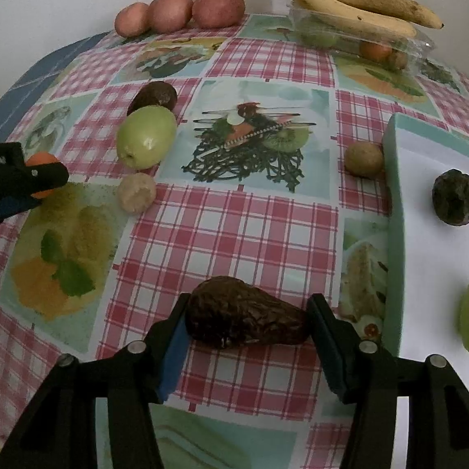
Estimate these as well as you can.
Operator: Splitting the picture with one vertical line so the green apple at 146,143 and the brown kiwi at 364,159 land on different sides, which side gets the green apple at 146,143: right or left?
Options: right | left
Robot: left
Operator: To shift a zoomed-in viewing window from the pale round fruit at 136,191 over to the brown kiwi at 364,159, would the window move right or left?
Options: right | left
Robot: right
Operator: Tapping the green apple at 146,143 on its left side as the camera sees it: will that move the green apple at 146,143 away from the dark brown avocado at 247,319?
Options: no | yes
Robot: no
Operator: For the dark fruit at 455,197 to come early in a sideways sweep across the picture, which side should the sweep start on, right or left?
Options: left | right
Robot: right
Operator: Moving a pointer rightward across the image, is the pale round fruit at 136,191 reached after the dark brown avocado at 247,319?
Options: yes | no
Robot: no
